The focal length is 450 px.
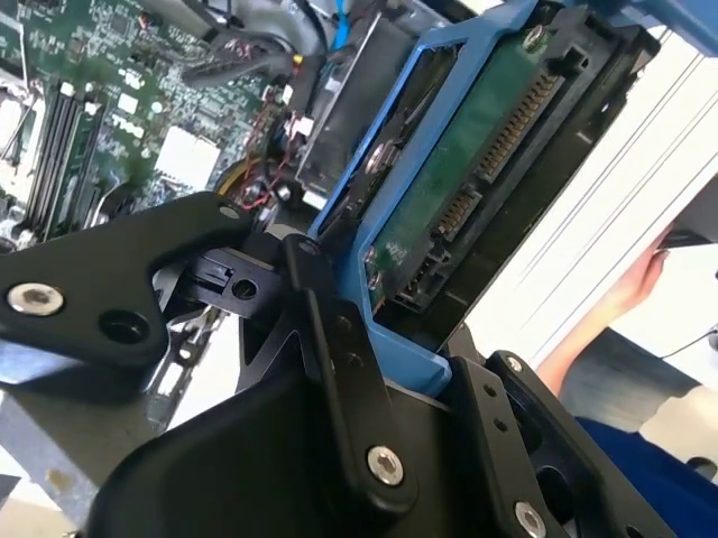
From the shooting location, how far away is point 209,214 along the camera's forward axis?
10.7 centimetres

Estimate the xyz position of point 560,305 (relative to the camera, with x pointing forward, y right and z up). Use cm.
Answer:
(52.0, 23.9, -4.6)

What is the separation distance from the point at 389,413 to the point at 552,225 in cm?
44.7

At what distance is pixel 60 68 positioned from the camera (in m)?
0.37

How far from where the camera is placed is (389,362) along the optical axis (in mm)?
109

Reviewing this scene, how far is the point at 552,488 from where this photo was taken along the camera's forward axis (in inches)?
3.98

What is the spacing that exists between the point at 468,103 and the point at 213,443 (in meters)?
0.10

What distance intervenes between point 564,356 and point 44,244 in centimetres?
68.1

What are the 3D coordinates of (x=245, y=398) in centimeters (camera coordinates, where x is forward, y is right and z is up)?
(7.6, -1.9, -2.3)

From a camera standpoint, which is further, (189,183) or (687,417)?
(687,417)

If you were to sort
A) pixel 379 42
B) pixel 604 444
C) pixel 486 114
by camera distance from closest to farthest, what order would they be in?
pixel 486 114 < pixel 379 42 < pixel 604 444

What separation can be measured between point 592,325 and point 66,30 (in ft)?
2.20

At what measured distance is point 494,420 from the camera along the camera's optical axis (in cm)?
9.2

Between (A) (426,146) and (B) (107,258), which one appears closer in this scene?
(B) (107,258)

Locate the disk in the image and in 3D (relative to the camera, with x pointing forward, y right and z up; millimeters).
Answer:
(470, 181), at (108, 28, 21)

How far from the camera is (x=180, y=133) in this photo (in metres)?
0.39

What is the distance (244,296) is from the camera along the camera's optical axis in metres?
0.11

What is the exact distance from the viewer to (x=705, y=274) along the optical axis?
0.59m
